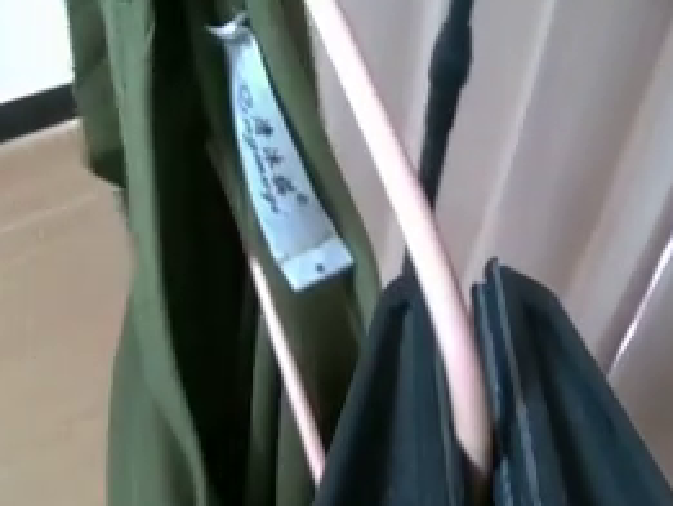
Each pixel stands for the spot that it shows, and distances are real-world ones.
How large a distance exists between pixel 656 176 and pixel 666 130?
0.178ft

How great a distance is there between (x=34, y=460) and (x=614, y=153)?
0.970m

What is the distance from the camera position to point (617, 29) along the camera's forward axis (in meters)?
0.788

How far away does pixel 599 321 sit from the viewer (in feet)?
3.375

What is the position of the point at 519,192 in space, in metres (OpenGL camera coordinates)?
(0.225, 0.073, -1.018)

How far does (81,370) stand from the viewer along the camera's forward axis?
1417 millimetres

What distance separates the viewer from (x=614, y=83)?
0.827 m

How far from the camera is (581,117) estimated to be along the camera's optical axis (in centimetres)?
88.1

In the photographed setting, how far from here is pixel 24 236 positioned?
1.631 meters

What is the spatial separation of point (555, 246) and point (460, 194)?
0.524 feet

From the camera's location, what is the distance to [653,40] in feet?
2.534

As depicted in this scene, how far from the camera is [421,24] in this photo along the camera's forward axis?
97.8 centimetres

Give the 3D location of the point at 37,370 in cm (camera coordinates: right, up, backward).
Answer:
(-49.4, -19.7, -142.1)

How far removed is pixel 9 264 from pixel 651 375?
1153 millimetres

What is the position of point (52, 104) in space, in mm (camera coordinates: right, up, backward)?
(-623, 324, -1937)

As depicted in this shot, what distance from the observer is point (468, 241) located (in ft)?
3.789

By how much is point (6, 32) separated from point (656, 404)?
1549 millimetres
